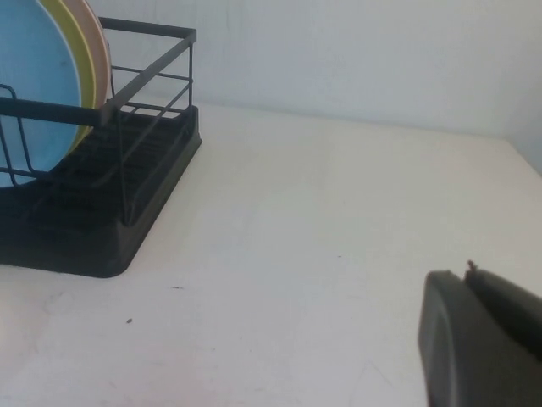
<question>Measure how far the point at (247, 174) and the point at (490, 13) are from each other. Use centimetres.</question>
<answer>39.3 centimetres</answer>
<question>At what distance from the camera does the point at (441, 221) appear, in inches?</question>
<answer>20.7 inches</answer>
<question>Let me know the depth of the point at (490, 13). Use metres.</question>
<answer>0.673 metres</answer>
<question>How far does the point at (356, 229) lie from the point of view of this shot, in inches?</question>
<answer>19.5 inches</answer>
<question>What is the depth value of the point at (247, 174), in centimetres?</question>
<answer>57.9 centimetres</answer>
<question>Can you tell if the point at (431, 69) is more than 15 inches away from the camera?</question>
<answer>yes</answer>
